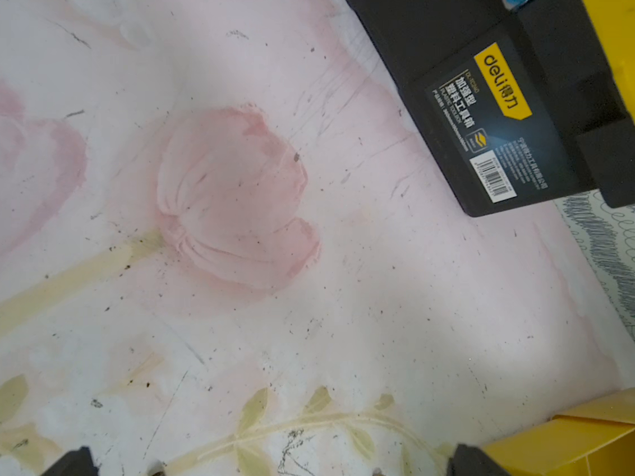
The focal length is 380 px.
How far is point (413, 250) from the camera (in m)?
0.304
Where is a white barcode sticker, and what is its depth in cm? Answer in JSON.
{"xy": [488, 167], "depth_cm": 30.7}
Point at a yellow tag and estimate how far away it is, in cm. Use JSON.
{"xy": [491, 62], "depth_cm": 26.3}
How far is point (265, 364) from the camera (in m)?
0.217
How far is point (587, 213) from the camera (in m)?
0.483
